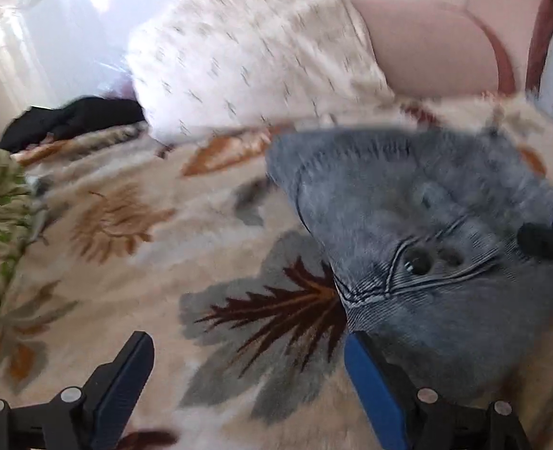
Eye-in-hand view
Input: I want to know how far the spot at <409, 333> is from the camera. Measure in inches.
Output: The spot at <409, 333> appears at a camera distance of 4.3 inches.
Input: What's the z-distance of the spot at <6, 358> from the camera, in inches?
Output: From where the picture was taken, the spot at <6, 358> is about 5.9 inches away.
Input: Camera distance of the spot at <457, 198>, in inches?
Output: Along the camera's viewing axis, the spot at <457, 198> is 6.4 inches out.
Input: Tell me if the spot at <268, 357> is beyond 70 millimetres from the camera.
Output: yep
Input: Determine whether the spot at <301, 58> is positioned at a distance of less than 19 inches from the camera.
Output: yep
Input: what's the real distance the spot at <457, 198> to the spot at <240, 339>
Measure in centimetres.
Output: The distance separating the spot at <457, 198> and the spot at <240, 339> is roughly 16.5 centimetres.
